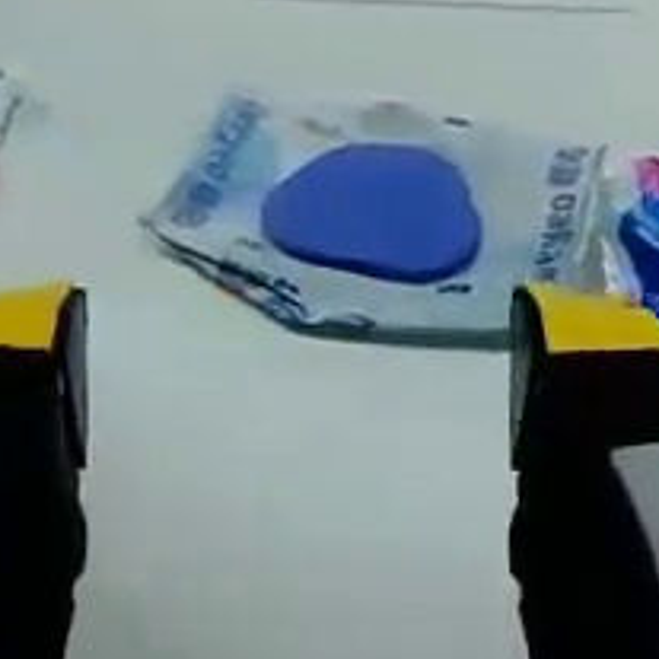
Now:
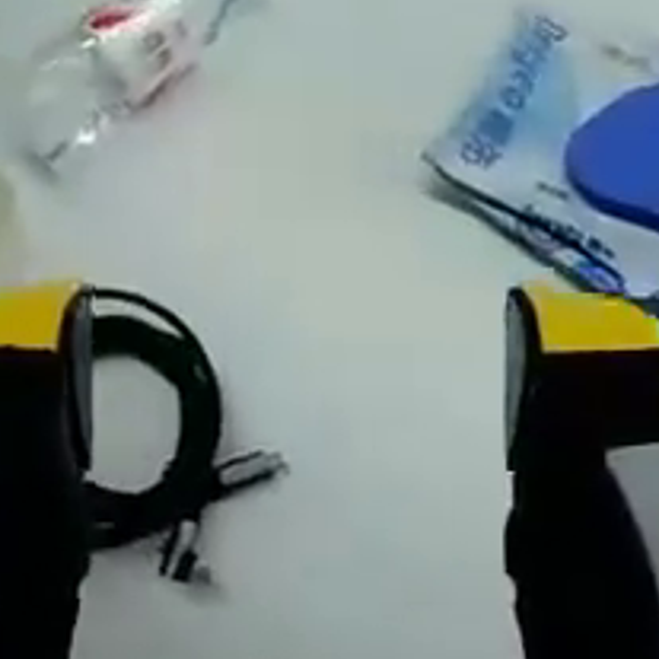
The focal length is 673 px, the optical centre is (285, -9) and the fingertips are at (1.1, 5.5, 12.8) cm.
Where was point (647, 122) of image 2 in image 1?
[333, 180]
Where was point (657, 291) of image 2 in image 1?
[328, 317]
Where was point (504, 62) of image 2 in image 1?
[210, 142]
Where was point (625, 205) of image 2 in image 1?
[310, 250]
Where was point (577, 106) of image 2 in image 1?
[275, 172]
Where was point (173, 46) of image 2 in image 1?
out of view
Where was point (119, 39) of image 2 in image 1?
out of view
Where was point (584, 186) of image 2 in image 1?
[276, 237]
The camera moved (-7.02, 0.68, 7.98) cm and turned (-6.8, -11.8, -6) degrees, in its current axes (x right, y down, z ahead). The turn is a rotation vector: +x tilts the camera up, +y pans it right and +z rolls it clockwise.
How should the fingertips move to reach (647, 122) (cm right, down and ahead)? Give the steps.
Match in image 1: (333, 180)
Lens distortion: too large to triangulate
Depth by eye ≈ 25.4 cm
Right of the camera ≈ 15.5 cm
Down from the camera ≈ 5.6 cm
Offset = (right, down, depth) - fingertips = (15.5, 5.6, 25.4) - (1.1, 5.5, 12.8) = (14.4, 0.1, 12.6) cm
Would the fingertips close on that exact spot? no
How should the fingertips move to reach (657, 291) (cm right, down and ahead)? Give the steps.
Match in image 1: (328, 317)
Lens distortion: too large to triangulate
Depth by eye ≈ 19.8 cm
Right of the camera ≈ 13.4 cm
Down from the camera ≈ 10.8 cm
Offset = (right, down, depth) - fingertips = (13.4, 10.8, 19.8) - (1.1, 5.5, 12.8) = (12.3, 5.3, 7.0) cm
Would the fingertips close on that exact spot? no
